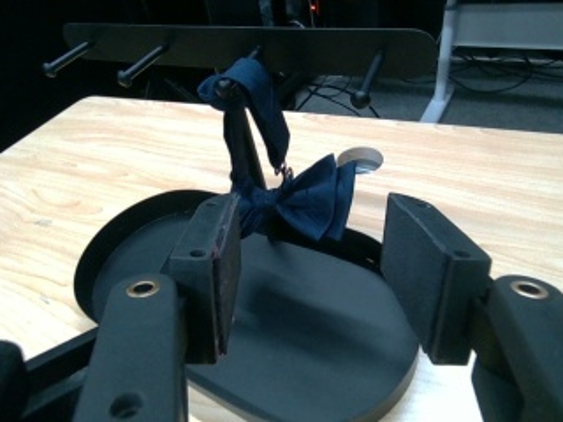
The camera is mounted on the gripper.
In this photo, does the spot at (396, 278) lie less than 0.04 m from the point the shot was taken from? Answer: no
Which has the larger distance to the camera, the spot at (62, 159) or the spot at (176, 57)? Answer: the spot at (62, 159)
Depth to the spot at (270, 48), please. Answer: 0.205 m
What is the distance between the camera and the spot at (447, 60)? Answer: 1.493 m
